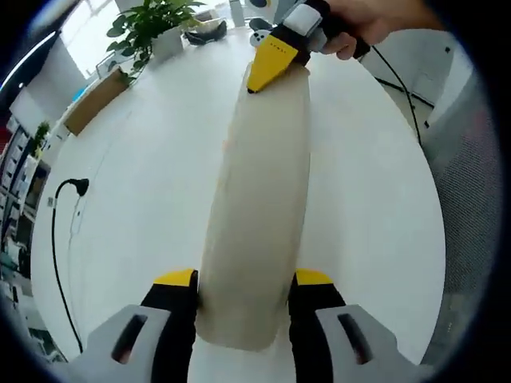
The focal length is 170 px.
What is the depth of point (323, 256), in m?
0.133
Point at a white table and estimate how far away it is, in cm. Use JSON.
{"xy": [144, 207], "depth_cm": 18.2}
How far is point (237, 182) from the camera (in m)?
0.090
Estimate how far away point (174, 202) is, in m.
0.179
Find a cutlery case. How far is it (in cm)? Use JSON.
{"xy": [259, 199], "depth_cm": 8.8}
